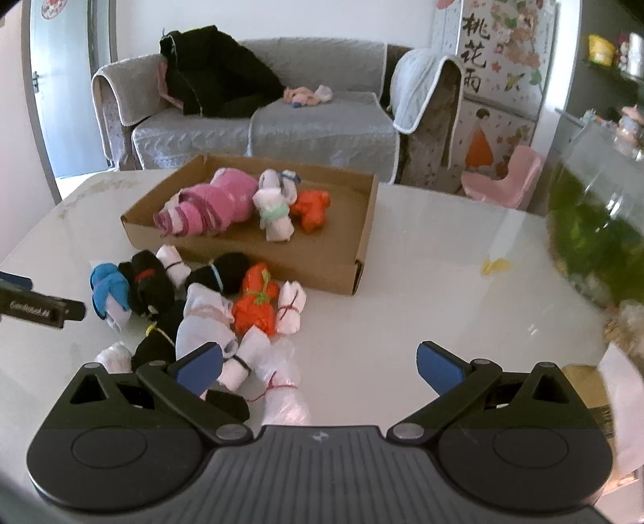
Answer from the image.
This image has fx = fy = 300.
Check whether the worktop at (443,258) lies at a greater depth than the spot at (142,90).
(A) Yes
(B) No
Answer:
B
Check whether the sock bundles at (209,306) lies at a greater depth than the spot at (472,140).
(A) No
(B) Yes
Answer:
A
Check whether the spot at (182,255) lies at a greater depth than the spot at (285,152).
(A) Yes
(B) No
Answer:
B
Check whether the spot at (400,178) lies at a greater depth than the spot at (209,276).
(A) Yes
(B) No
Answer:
A
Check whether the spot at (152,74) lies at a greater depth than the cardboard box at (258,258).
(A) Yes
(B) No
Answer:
A
